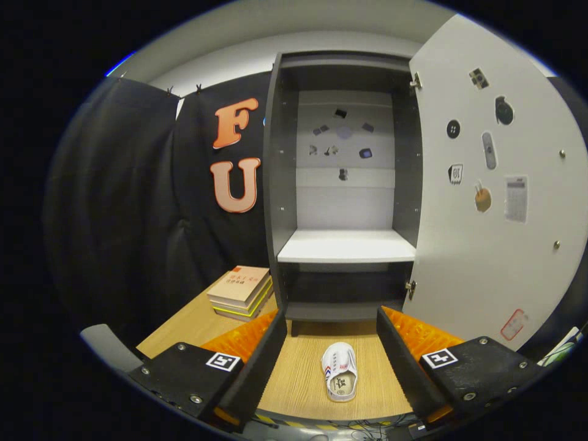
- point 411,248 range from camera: 17.8 inches.
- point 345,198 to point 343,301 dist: 15.8 inches.
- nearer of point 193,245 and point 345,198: Point 345,198.
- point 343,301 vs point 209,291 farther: Point 209,291.
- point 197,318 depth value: 23.3 inches.
